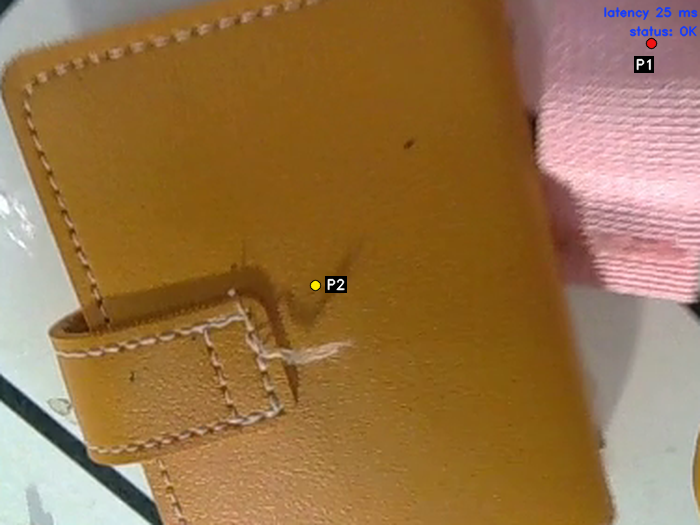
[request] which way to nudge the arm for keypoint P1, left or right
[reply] right
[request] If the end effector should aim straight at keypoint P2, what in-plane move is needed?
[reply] left by 2 mm; up by 8 mm
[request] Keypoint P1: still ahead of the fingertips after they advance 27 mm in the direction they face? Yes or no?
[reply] yes
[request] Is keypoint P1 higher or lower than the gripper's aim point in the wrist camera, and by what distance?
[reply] up by 38 mm
